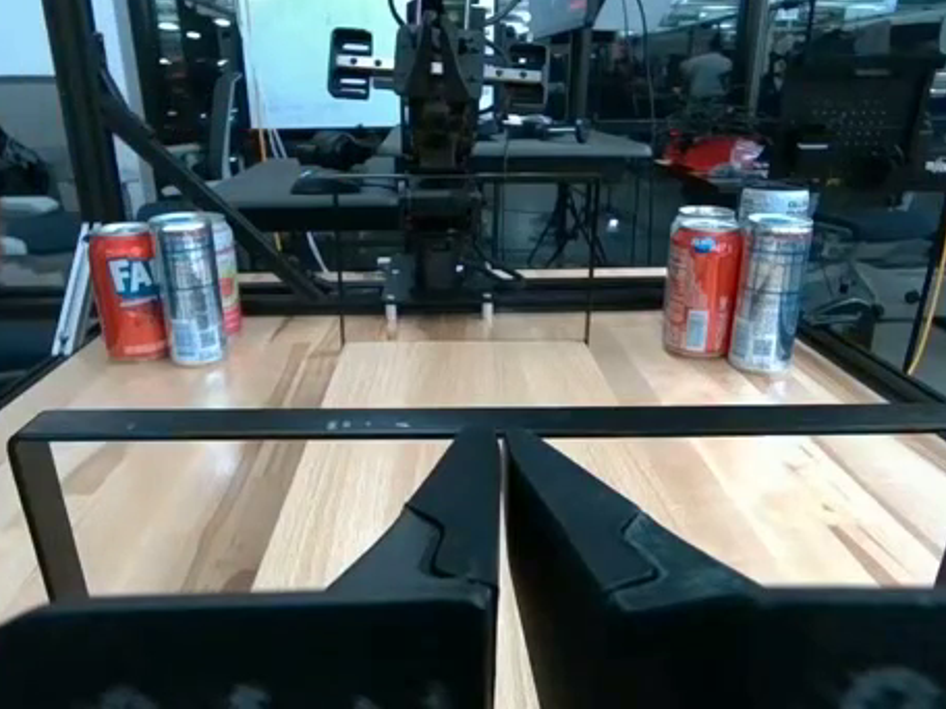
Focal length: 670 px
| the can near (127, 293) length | 12 cm |
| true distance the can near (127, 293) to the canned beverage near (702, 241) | 52 cm |
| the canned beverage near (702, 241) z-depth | 60 cm |
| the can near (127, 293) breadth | 6 cm |
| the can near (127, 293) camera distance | 61 cm |
